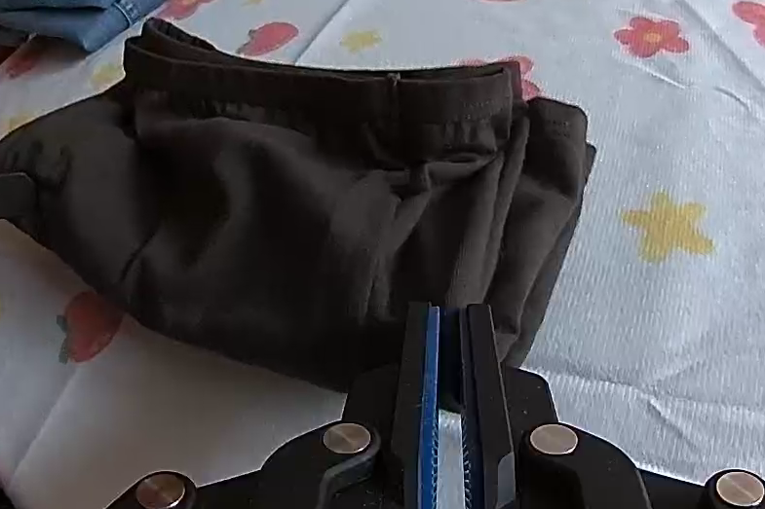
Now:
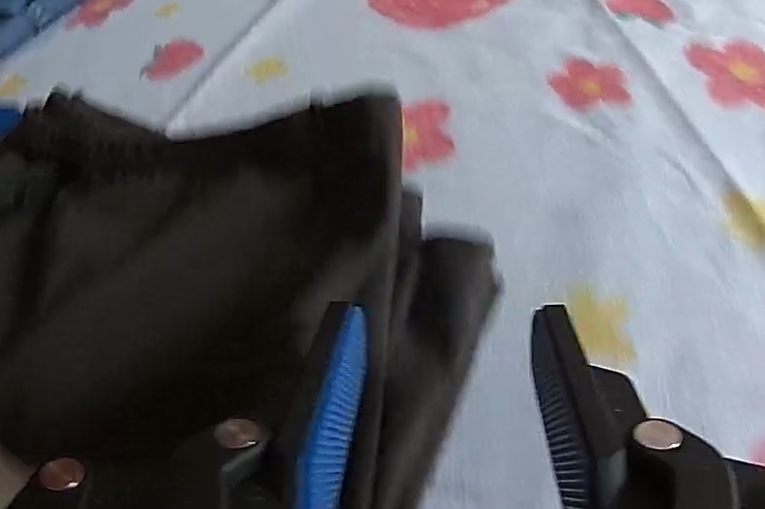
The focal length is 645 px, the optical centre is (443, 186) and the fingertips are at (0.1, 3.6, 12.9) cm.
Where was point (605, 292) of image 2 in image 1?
[682, 195]
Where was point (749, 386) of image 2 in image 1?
out of view
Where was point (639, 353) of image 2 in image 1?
[716, 246]
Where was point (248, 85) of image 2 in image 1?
[344, 53]
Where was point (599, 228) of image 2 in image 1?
[672, 146]
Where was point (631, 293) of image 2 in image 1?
[704, 196]
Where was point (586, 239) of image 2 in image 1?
[661, 155]
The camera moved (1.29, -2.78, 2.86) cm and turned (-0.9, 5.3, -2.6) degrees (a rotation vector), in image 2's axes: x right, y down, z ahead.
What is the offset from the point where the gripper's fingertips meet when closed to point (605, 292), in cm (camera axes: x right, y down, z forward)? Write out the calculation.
Same point in image 1: (682, 195)
Lens distortion: small
Corrected for the turn = (682, 195) rotated by (0.9, -5.3, 2.6) degrees = (616, 194)
Disparity in y = 194 - 292 = -98 px
Pixels from centre = 194 - 186 = 8 px
Depth = (focal length · move down - pixels from centre · move ahead) / disparity = (645 · (-2.78) - 8 · 2.86) / (-98) = (-1793.1 - 22.88) / (-98) = -1815.98 / (-98) = 18.5 cm
Right of the camera ≈ 4.8 cm
Down from the camera ≈ 3.1 cm
Offset = (right, down, depth) - fingertips = (4.8, 3.1, 18.5) - (0.1, 3.6, 12.9) = (4.7, -0.5, 5.6) cm
Between the fingers? no
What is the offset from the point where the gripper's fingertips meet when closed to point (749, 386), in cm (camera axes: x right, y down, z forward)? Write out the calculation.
Same point in image 1: out of view, so can't triangulate
Estimated depth ≈ 15.9 cm
Right of the camera ≈ 8.6 cm
Down from the camera ≈ 5.6 cm
Offset = (right, down, depth) - fingertips = (8.6, 5.6, 15.9) - (0.1, 3.6, 12.9) = (8.5, 2.0, 3.0) cm
Between the fingers? no
